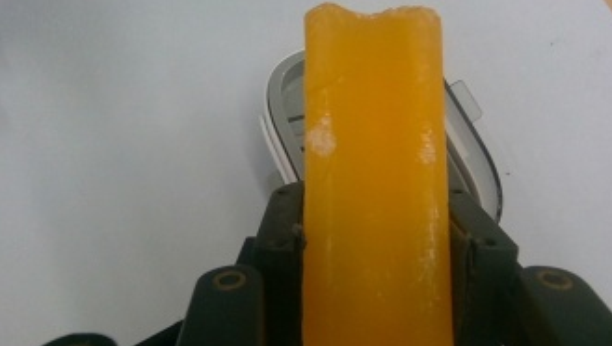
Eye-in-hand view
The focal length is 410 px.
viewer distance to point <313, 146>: 8 centimetres
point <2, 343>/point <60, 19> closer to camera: point <2, 343>
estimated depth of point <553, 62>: 25 centimetres
